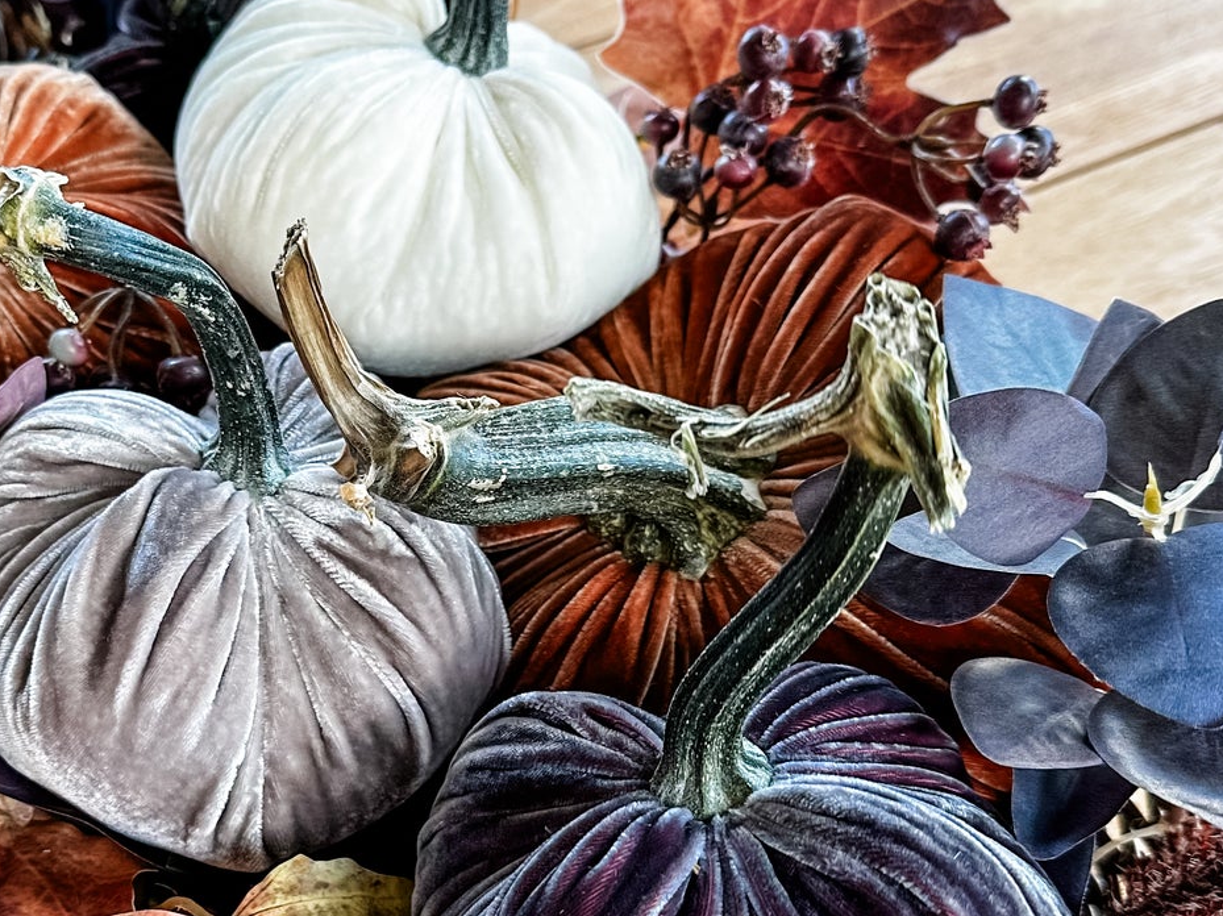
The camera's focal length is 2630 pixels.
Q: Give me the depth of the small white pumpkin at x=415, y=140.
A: 21.7 inches
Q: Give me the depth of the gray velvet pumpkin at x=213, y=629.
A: 19.3 inches
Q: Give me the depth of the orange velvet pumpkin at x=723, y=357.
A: 21.8 inches
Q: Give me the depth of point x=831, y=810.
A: 18.2 inches
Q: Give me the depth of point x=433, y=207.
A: 21.7 inches
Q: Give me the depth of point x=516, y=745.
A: 19.3 inches
